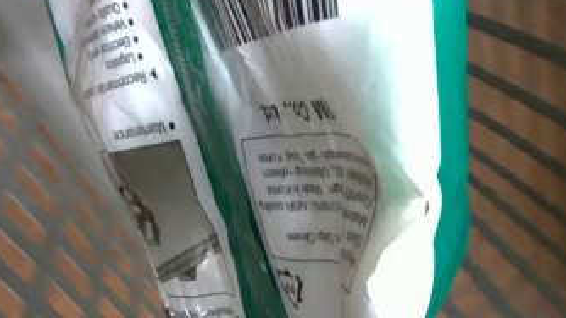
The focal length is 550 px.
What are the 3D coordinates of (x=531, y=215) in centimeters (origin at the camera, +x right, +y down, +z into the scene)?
(17.1, 3.9, 35.8)

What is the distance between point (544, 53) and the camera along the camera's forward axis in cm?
28.0

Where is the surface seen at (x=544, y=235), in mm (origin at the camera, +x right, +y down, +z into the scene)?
(178, 52, 351)

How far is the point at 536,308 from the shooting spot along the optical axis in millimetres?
353

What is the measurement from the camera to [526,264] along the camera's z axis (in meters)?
0.37

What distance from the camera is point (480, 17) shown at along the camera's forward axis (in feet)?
1.06

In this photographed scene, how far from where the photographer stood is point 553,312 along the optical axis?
13.57 inches

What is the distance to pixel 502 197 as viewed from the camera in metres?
0.38

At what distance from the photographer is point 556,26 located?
0.869 ft

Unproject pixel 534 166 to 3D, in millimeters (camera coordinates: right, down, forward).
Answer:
(159, 4, 328)

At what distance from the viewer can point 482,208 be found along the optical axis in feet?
1.35

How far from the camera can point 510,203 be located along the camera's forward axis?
0.38 meters
